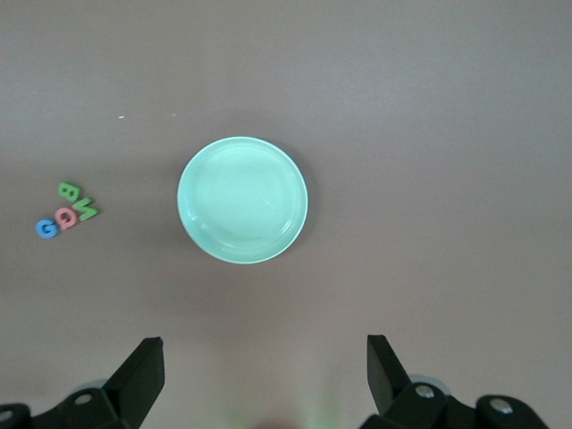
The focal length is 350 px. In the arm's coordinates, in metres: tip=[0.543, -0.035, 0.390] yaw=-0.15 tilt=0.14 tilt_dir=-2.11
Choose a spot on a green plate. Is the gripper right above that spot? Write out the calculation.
Green plate: at (243, 194)
Going straight down, the gripper lands at: (291, 192)
Error right in the image ≈ -0.076 m
Error up in the image ≈ -0.002 m
Image right, in the arm's axes = (cos(yaw), sin(yaw)) = (cos(-0.15), sin(-0.15)) = (0.989, -0.149)
Image up, in the arm's axes = (-sin(yaw), cos(yaw)) = (0.149, 0.989)
Move = error right · image right + error up · image up = -0.076 · (0.989, -0.149) + (-0.002) · (0.149, 0.989) = (-0.075, 0.009) m
New position = tip + move = (0.543, -0.035) + (-0.075, 0.009) = (0.468, -0.026) m
Distance to move = √((-0.075)² + 0.009²) = 0.076 m
Lined up (within 0.02 m)? 0.076 ≥ 0.02, so no
